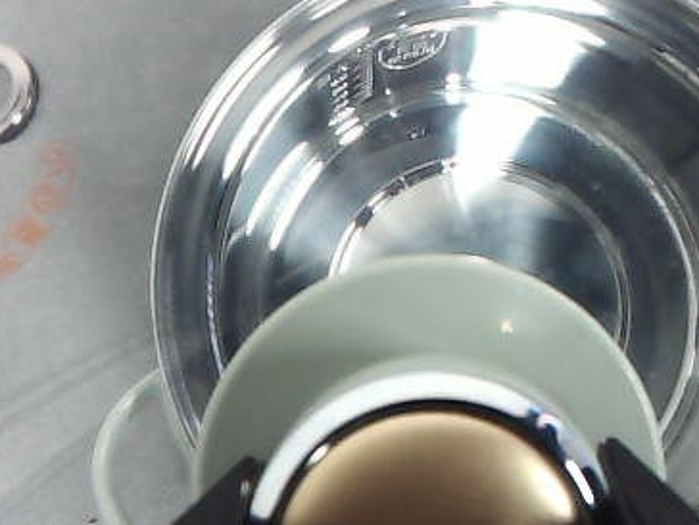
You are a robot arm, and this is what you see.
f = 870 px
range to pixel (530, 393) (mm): 102
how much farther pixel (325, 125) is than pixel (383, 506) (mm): 256
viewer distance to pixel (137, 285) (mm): 444
